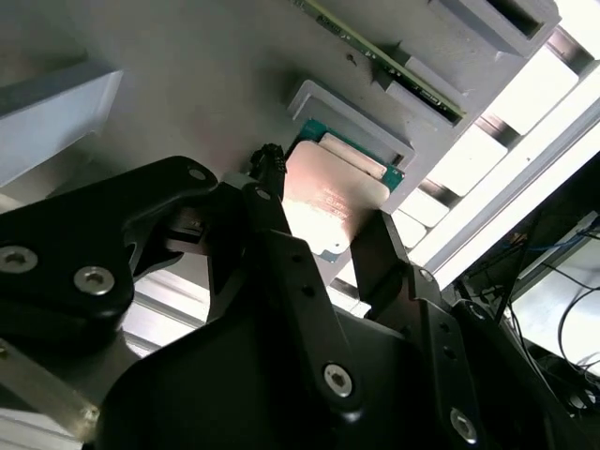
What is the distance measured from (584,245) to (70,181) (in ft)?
4.139

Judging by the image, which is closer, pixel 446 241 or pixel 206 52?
pixel 206 52

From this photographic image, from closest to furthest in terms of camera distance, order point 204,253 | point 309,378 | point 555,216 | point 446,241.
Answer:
point 309,378 < point 204,253 < point 446,241 < point 555,216

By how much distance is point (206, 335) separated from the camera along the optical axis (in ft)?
0.232

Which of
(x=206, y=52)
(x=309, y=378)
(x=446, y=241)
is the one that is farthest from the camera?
(x=446, y=241)

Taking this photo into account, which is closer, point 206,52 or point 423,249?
point 206,52

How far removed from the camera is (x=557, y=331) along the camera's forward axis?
4.083 feet

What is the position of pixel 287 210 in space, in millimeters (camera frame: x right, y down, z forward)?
(-5, -5, 153)

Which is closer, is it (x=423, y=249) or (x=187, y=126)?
(x=187, y=126)

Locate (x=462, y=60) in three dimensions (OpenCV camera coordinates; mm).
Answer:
(67, -66, 151)

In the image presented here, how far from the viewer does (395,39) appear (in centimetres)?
14.7

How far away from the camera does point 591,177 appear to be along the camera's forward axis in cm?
90.4

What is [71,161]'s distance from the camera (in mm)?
181

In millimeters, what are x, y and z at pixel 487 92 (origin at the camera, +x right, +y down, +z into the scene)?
(80, -55, 157)

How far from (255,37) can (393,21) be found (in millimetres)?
55

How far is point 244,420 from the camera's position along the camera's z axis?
0.195 ft

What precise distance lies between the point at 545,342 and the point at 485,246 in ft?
4.501

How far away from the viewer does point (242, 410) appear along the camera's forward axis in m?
0.061

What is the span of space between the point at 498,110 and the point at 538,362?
168.7cm

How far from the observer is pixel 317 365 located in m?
0.065

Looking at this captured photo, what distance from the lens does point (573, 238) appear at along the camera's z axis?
2.969 ft

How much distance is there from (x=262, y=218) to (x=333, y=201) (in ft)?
0.178

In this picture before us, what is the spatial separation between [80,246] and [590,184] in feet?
3.690
